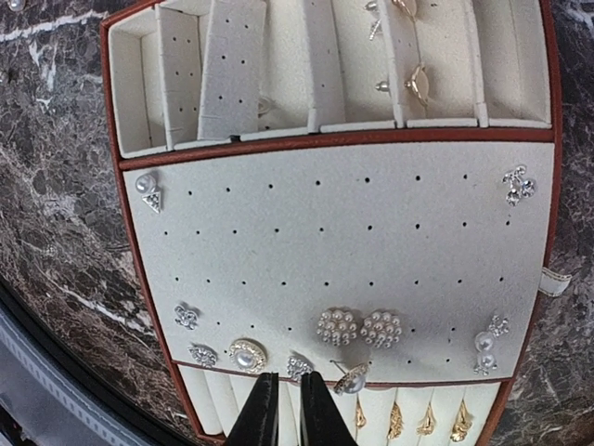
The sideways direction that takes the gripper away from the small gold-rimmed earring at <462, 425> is left.
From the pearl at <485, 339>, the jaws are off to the left as seen in the photo.
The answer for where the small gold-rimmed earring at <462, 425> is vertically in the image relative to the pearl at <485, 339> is down.
